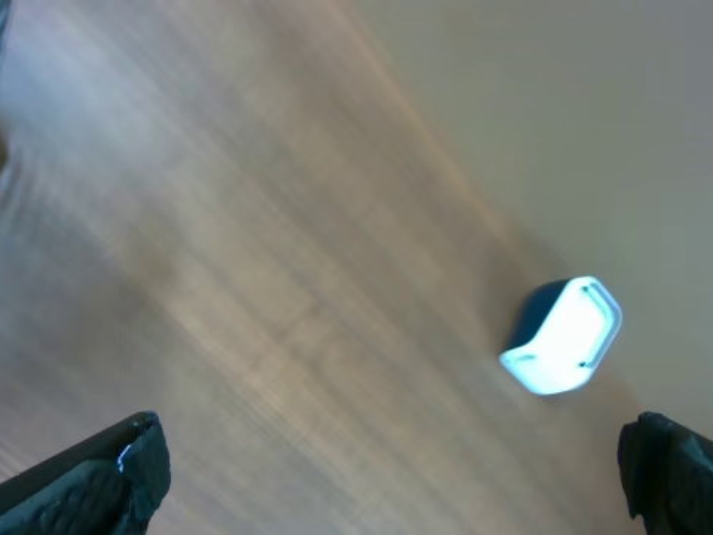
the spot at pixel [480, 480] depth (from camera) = 494 millimeters.
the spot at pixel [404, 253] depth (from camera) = 520 millimeters.
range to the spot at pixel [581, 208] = 550 millimeters.
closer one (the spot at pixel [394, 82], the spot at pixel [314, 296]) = The spot at pixel [314, 296].
